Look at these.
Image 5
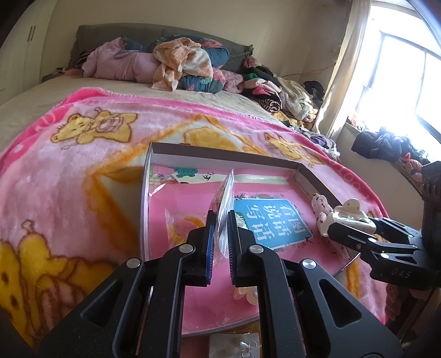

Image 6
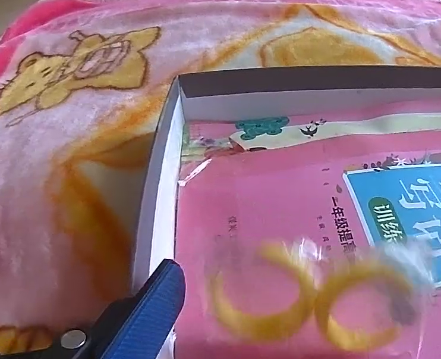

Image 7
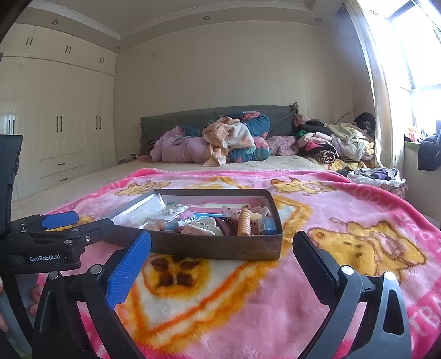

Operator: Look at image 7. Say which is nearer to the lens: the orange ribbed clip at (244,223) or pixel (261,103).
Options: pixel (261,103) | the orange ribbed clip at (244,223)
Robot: the orange ribbed clip at (244,223)
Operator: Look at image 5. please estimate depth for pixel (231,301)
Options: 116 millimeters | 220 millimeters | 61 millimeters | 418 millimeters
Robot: 116 millimeters
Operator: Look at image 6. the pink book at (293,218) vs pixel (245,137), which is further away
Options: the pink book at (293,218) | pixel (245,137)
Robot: pixel (245,137)
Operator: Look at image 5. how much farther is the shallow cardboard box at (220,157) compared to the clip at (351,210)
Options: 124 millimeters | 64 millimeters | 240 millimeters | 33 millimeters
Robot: 124 millimeters
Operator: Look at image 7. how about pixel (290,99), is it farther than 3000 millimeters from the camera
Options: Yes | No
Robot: No
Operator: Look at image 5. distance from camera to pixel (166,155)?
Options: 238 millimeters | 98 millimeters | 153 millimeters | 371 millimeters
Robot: 238 millimeters
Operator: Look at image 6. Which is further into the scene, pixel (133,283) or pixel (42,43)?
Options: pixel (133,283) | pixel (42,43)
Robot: pixel (42,43)
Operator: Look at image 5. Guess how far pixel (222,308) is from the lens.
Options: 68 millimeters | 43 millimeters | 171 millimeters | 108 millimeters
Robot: 108 millimeters
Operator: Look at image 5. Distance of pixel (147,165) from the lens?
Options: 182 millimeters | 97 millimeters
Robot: 182 millimeters
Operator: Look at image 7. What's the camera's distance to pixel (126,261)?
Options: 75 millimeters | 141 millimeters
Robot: 75 millimeters
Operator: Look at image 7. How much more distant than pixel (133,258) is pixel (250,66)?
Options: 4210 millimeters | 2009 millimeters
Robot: 2009 millimeters
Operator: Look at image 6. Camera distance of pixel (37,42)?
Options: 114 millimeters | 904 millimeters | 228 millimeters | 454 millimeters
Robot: 454 millimeters
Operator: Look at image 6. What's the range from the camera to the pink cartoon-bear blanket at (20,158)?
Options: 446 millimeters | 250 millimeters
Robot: 250 millimeters
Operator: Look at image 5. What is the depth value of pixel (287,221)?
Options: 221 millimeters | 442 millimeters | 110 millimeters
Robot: 221 millimeters
